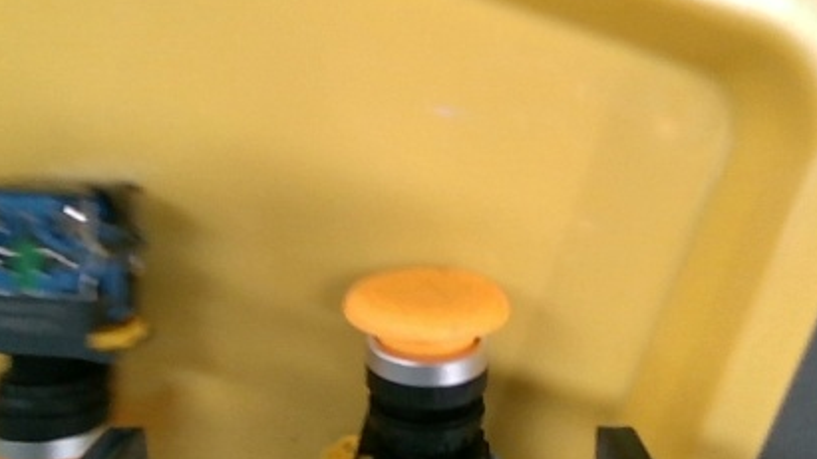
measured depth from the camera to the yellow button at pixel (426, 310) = 177mm
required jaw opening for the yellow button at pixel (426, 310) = 39mm
